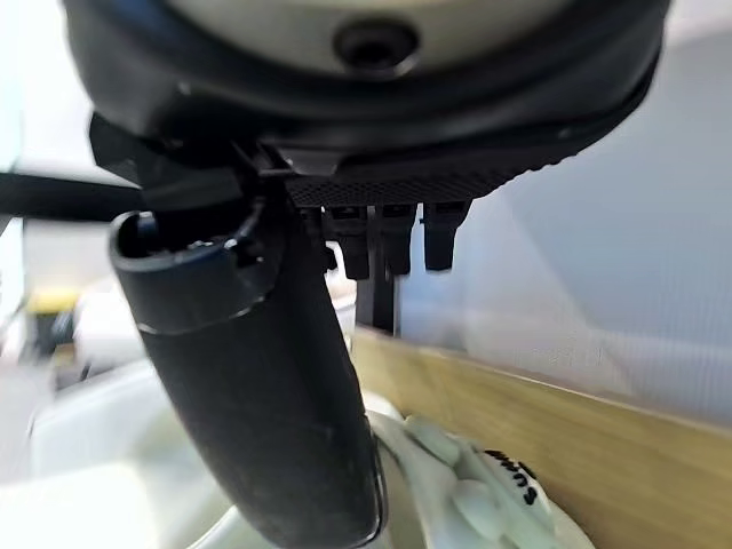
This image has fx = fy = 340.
1. camera to point [657, 499] distance pls
11.6 cm.
2. Is the separation between point [450, 450] and the camera under 7 cm?
No.
3. Taking 16 cm as the threshold, is point [288, 487] beyond it from the camera?
No.
